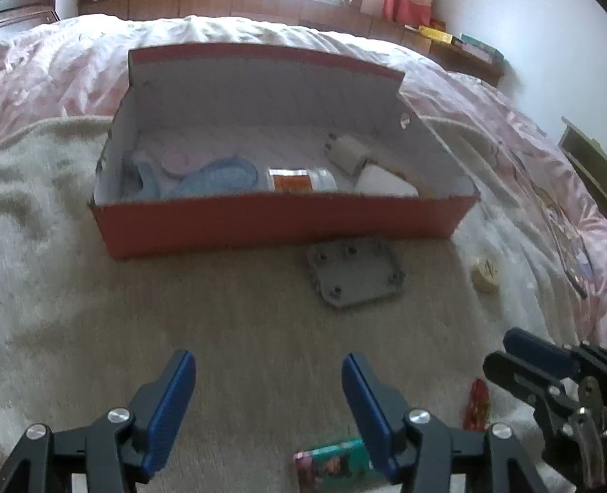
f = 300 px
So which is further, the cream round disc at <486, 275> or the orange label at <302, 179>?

The cream round disc.

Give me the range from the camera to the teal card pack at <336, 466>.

11.1 cm.

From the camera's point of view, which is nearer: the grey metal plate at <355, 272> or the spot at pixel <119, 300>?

The spot at pixel <119, 300>.

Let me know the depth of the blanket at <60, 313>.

13.0 cm.

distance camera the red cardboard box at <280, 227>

17.9 cm.

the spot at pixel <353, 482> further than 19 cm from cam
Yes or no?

No.

